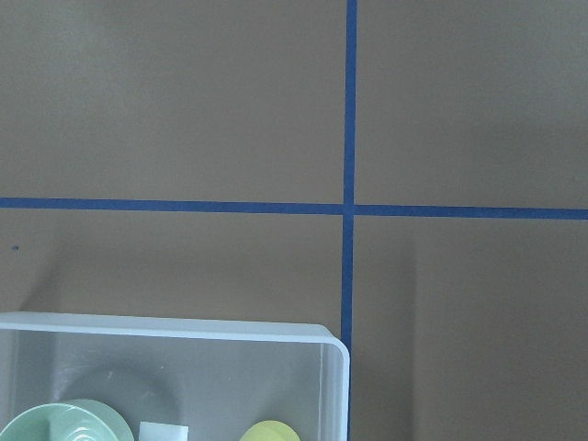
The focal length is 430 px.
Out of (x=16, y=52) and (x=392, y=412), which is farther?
(x=16, y=52)

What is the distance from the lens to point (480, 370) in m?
0.381

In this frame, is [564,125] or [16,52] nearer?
[564,125]

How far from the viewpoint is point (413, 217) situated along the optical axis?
392 millimetres

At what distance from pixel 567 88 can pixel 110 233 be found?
0.446m

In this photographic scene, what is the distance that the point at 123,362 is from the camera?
39.5 cm

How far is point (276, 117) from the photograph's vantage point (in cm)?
40.3

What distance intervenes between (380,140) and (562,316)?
227 mm

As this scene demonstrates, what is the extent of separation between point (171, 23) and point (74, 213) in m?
0.205

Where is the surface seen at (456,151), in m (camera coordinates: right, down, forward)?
(0.149, -0.066, 0.394)

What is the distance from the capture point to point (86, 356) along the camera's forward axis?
1.301 ft

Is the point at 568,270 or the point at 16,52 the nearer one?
the point at 568,270

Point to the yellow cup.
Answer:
(268,432)

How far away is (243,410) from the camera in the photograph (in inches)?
15.23

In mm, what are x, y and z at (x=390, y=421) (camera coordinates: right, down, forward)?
(86, 177, 382)

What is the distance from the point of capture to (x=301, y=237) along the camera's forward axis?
1.296ft

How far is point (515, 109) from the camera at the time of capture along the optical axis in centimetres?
39.4

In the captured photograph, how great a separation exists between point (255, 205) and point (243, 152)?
5.2 centimetres
